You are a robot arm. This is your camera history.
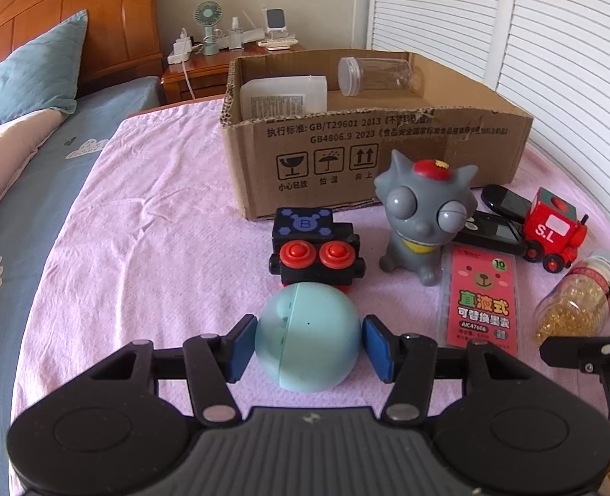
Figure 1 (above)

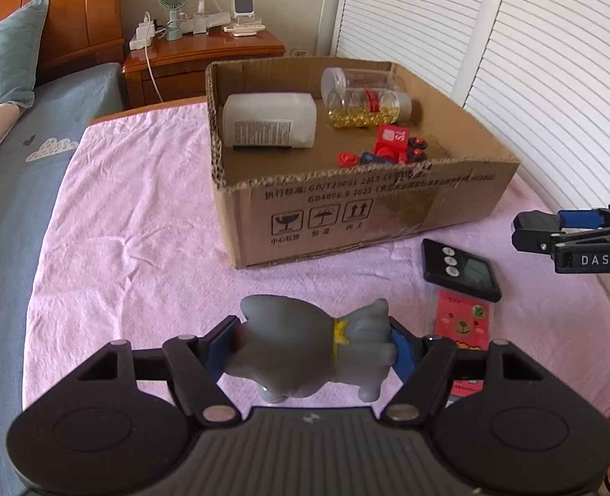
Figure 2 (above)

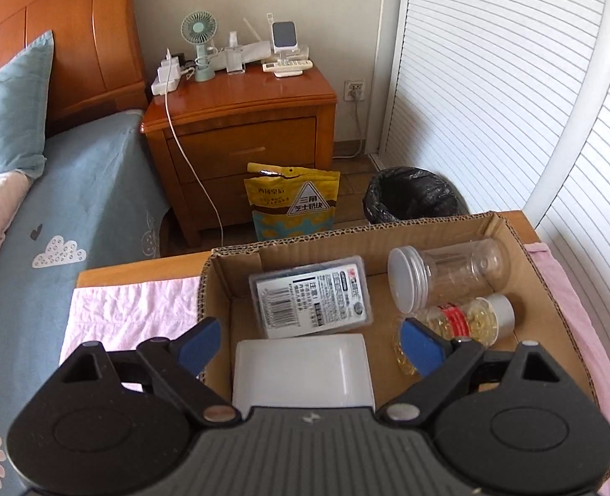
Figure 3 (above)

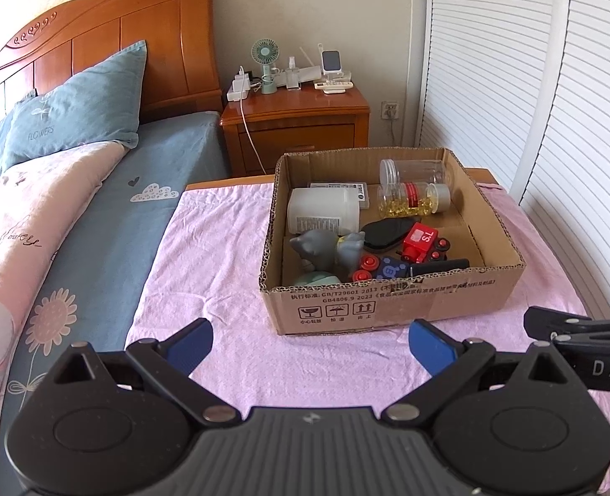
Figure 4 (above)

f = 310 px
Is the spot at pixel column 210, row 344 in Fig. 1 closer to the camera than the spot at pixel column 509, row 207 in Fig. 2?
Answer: Yes.
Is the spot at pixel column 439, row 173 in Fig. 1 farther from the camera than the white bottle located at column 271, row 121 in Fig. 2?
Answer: No.
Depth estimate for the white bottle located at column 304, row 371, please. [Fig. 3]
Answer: 0.174 m.
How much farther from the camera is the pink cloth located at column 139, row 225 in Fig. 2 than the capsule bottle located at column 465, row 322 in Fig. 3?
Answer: 0.044 m.
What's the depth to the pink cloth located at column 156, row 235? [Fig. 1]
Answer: 0.213 m.
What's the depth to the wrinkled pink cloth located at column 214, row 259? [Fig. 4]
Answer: 0.389 m.
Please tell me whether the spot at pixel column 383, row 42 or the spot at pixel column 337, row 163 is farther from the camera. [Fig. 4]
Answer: The spot at pixel column 383, row 42.
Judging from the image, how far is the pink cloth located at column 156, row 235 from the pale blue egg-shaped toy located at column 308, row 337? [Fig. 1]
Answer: 0.150 m.
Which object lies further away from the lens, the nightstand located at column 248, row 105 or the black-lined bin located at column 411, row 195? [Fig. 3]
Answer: The black-lined bin.
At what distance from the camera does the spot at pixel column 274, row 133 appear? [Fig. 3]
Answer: 0.729 m.
